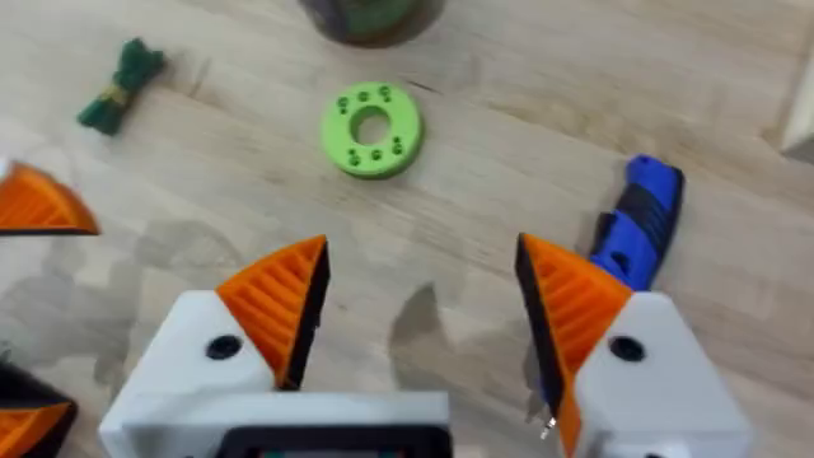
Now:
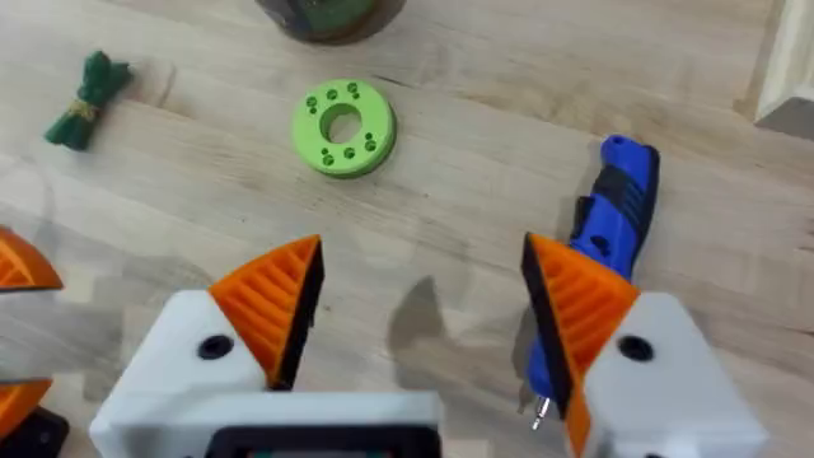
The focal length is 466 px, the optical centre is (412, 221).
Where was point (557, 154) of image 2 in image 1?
[582, 170]
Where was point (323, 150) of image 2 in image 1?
[350, 151]
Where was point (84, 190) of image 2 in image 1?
[110, 173]
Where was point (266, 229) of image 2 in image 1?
[287, 224]
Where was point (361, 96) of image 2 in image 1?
[392, 99]
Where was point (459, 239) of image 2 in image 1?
[479, 247]
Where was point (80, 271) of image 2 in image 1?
[99, 256]
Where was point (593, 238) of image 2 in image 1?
[613, 255]
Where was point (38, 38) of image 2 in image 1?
[77, 23]
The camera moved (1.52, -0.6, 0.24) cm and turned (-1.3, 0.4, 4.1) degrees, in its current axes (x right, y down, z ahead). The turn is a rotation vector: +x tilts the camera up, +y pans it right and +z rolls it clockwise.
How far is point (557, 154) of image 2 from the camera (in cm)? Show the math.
Match in image 1: (582, 170)
Lens distortion: small
Corrected for the turn = (582, 170) rotated by (1.3, -0.4, -4.1) degrees = (574, 147)
Disparity in x = 574 - 557 = 17 px
Pixels from centre = 574 - 412 = 162 px
Depth = (focal length * move right - pixels from centre * move ahead) / disparity = (466 * 1.52 - 162 * 0.24) / 17 = (708.32 - 38.88) / 17 = 669.44 / 17 = 39.4 cm
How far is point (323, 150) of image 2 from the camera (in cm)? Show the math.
Match in image 1: (350, 151)
Lens distortion: small
Corrected for the turn = (350, 151) rotated by (1.3, -0.4, -4.1) degrees = (341, 145)
Disparity in x = 341 - 323 = 18 px
Pixels from centre = 341 - 412 = -71 px
Depth = (focal length * move right - pixels from centre * move ahead) / disparity = (466 * 1.52 - (-71) * 0.24) / 18 = (708.32 - (-17.04)) / 18 = 725.36 / 18 = 40.3 cm
